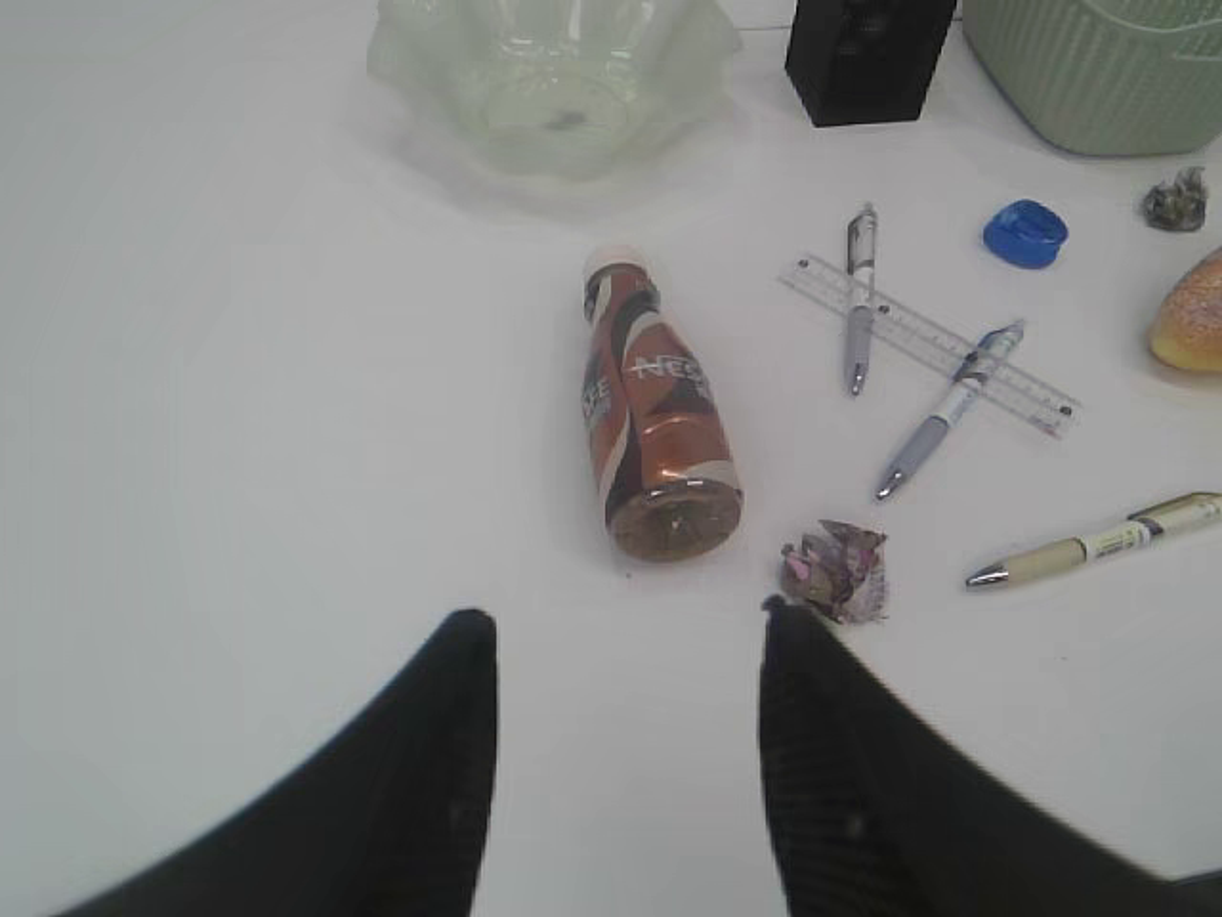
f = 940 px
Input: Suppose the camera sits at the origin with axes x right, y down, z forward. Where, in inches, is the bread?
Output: (11.0, -1.7, 18.1)
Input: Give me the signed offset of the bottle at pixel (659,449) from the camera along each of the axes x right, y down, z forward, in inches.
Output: (0.7, 0.4, 14.4)
